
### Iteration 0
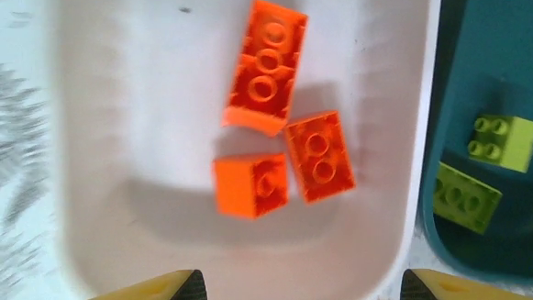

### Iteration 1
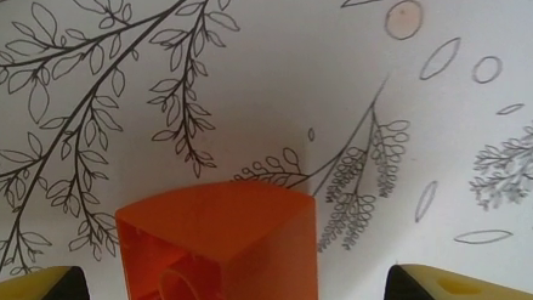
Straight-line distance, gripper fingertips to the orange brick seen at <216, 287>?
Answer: 0.3 in
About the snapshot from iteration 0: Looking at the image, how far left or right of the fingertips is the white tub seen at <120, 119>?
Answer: Left by 4.0 in
